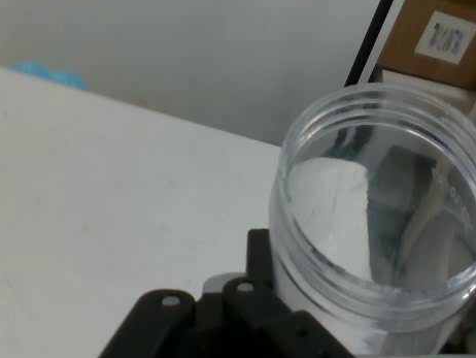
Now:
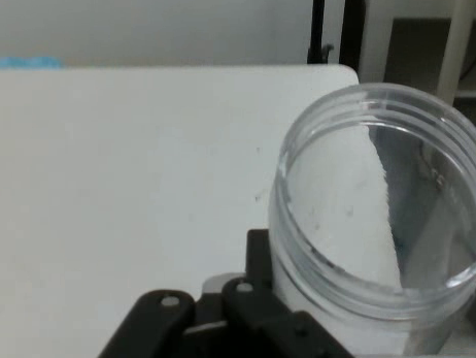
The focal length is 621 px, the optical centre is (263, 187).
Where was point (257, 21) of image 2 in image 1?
[273, 97]
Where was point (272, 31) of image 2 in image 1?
[284, 111]
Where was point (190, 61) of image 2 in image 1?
[198, 115]
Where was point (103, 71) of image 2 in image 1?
[130, 110]
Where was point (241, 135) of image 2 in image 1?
[249, 210]
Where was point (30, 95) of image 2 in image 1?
[54, 114]
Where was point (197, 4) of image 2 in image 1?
[223, 67]
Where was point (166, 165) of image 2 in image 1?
[173, 221]
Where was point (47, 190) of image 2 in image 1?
[53, 214]
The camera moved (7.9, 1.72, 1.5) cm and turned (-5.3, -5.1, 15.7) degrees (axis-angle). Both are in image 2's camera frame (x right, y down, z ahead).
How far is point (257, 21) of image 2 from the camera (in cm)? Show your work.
Match in image 1: (273, 97)
Lens distortion: small
With the camera's turn undone = (273, 97) rotated by (5.3, 5.1, -15.7) degrees = (295, 31)
Disparity in x = 295 - 257 = 38 px
Pixels from centre = 295 - 263 = 32 px
Depth = (focal length · move right - pixels from centre · move ahead) / disparity = (621 · 7.9 - 32 · 1.5) / 38 = (4905.9 - 48) / 38 = 4857.9 / 38 = 127.8 cm
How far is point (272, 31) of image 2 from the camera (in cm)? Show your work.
Match in image 1: (284, 111)
Lens distortion: small
With the camera's turn undone = (284, 111) rotated by (5.3, 5.1, -15.7) degrees = (310, 41)
Disparity in x = 310 - 272 = 38 px
Pixels from centre = 310 - 263 = 47 px
Depth = (focal length · move right - pixels from centre · move ahead) / disparity = (621 · 7.9 - 47 · 1.5) / 38 = (4905.9 - 70.5) / 38 = 4835.4 / 38 = 127.2 cm
